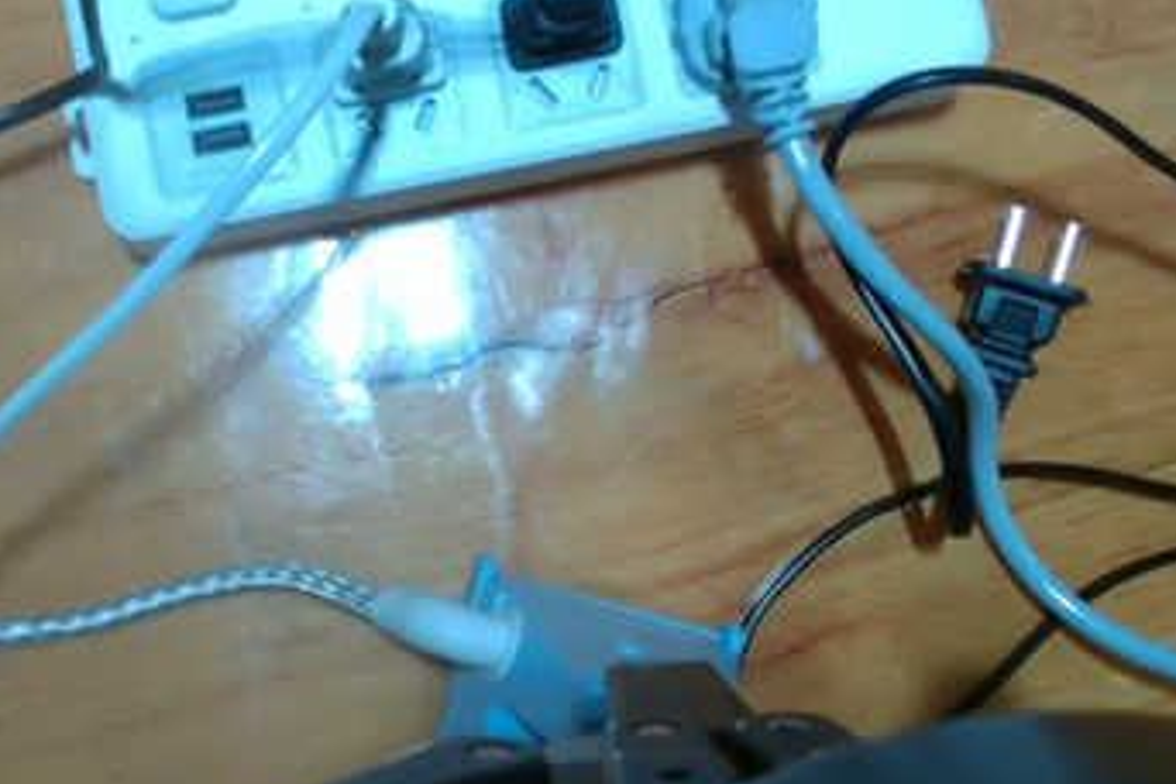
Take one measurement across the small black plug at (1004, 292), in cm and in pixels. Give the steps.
Real size ≈ 2.6 cm
Edges: (965, 265), (1055, 328)
Size in pixels = sqrt((1055 - 965)^2 + (328 - 265)^2) = 110 px
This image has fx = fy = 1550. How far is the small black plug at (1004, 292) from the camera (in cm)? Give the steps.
Depth = focal length * real size / size in pixels = 1550 * 2.6 / 110 = 36.6 cm
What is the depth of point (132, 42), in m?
0.37
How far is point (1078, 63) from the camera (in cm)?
39.8
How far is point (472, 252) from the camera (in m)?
0.40
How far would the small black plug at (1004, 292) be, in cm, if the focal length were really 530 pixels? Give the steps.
Depth = focal length * real size / size in pixels = 530 * 2.6 / 110 = 12.5 cm
